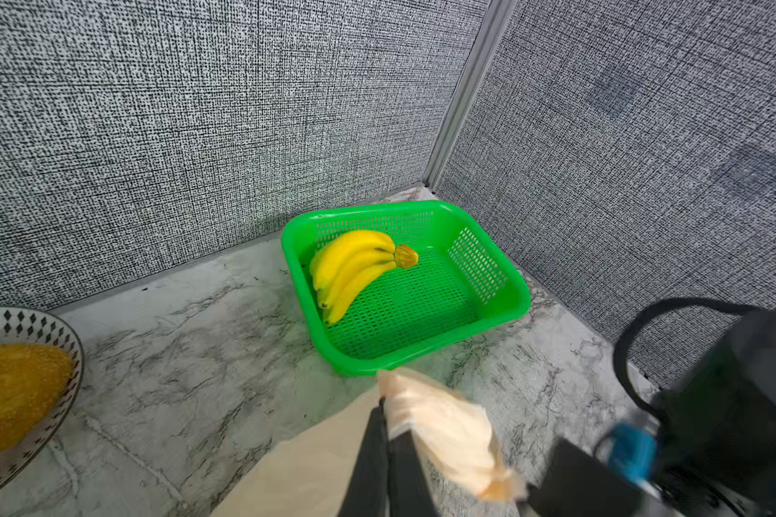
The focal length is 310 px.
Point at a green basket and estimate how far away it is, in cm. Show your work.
Pixel: (425, 306)
Edges: (383, 204), (432, 351)
Apparent span = √((432 - 383)² + (351 - 204)²) = 155 px
True span ≈ 25.0 cm
Distance from the camera = focal length · true span / apparent span = 310 · 25.0 / 155 = 50.0 cm
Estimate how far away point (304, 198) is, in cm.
61.1
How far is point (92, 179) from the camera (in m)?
0.36
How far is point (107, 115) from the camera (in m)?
0.34
